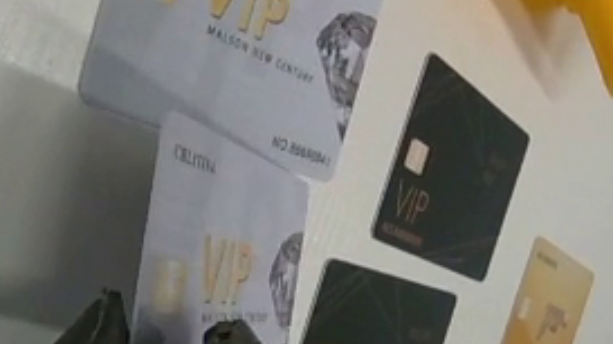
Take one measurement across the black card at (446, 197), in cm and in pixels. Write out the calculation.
Real size ≈ 5.3 cm
Opposite edges: (427, 258), (479, 95)
Size in the image = √((479 − 427)² + (258 − 95)²) = 171 px
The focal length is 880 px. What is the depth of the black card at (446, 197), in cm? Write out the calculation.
Distance = focal length × real size / size in the image = 880 × 5.3 / 171 = 27.3 cm
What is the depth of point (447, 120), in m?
0.26
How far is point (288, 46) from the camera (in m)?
0.20
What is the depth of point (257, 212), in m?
0.18
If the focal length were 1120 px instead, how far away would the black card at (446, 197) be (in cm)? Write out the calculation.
Distance = focal length × real size / size in the image = 1120 × 5.3 / 171 = 34.7 cm
